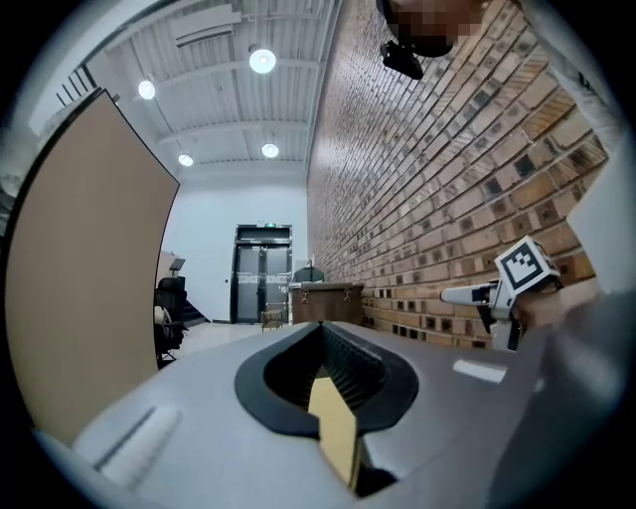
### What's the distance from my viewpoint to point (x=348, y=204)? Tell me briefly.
1.3 m.

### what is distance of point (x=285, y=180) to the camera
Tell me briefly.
I'd say 5.2 m.

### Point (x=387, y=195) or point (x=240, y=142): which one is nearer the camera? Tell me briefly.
point (x=387, y=195)

